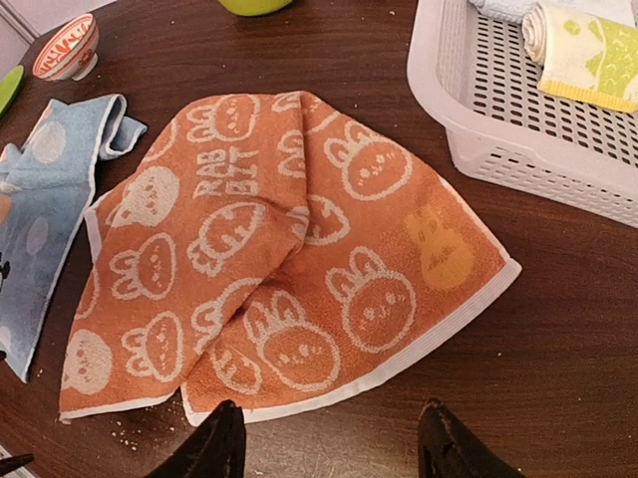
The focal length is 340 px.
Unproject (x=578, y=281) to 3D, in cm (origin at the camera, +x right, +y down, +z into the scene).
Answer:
(18.1, 3.1, 19.2)

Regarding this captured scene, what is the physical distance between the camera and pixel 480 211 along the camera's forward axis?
219 millimetres

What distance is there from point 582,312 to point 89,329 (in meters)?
0.365

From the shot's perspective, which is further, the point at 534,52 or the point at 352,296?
the point at 534,52

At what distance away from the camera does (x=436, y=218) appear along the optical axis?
0.719ft

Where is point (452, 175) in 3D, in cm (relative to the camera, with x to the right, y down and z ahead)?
(9.2, -4.4, 23.0)

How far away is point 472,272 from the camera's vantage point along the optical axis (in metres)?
0.205

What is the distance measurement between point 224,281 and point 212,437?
0.430 feet

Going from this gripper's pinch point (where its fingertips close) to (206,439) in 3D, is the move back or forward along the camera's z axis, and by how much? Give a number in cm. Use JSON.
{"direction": "back", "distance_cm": 2.4}

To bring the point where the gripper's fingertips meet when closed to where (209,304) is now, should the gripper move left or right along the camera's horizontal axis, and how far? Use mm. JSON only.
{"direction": "left", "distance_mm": 71}

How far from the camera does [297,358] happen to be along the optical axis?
18.6 cm

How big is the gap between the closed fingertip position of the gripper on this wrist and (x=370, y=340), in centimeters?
9.6

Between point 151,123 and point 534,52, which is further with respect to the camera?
point 151,123

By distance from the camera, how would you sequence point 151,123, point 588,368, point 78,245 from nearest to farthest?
point 588,368, point 78,245, point 151,123

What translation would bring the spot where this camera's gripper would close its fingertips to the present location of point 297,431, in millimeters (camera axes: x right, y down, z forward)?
(-19, 72, 103)

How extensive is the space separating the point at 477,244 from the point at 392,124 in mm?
112

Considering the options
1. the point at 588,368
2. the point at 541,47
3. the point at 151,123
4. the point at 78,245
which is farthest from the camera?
the point at 151,123

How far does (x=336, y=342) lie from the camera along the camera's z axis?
184 millimetres

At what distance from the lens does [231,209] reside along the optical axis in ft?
0.698

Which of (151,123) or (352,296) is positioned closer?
(352,296)

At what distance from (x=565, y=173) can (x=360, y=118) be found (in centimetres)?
17.1

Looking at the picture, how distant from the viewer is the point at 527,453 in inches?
6.47

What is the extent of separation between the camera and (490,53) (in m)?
0.248

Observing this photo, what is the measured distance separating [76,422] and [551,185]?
0.420 metres

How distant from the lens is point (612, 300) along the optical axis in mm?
182

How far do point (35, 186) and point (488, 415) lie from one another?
1.503ft

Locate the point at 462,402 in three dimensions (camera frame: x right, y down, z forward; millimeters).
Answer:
(87, 105, 184)
